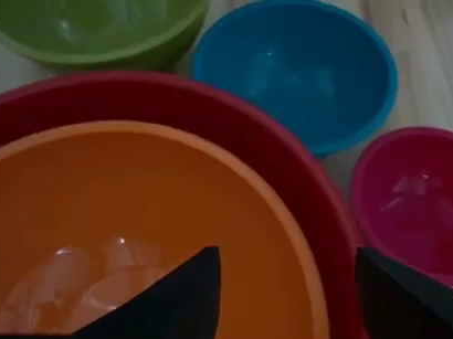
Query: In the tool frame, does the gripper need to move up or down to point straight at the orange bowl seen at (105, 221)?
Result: down
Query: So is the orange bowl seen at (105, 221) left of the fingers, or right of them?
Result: left
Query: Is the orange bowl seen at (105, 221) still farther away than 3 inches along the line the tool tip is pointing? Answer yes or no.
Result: yes
